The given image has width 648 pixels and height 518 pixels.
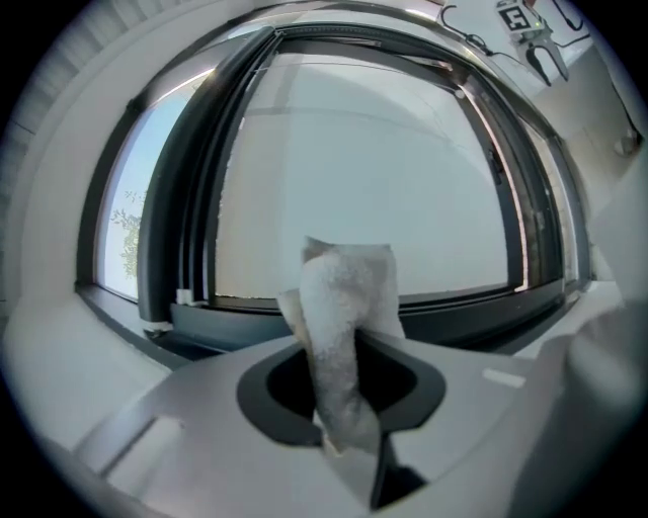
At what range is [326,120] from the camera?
22.0 centimetres

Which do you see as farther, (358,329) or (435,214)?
(435,214)

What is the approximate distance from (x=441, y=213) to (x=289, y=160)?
27.7 cm

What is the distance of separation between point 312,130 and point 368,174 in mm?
123

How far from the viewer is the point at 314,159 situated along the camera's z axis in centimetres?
21.1

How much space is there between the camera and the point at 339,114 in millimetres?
225

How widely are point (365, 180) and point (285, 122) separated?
6.89 inches

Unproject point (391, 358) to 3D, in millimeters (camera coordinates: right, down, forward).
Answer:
(30, 51, 64)

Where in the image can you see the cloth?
(346, 303)

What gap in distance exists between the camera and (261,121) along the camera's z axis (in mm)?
207

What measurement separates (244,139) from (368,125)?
221 mm

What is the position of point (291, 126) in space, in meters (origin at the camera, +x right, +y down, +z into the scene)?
(-0.066, -0.219, 0.211)

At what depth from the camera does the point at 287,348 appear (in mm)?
73

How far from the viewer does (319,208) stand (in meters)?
0.207

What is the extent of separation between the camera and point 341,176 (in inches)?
8.46

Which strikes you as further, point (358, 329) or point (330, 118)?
point (330, 118)

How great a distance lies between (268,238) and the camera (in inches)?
7.68

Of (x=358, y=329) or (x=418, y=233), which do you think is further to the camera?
(x=418, y=233)
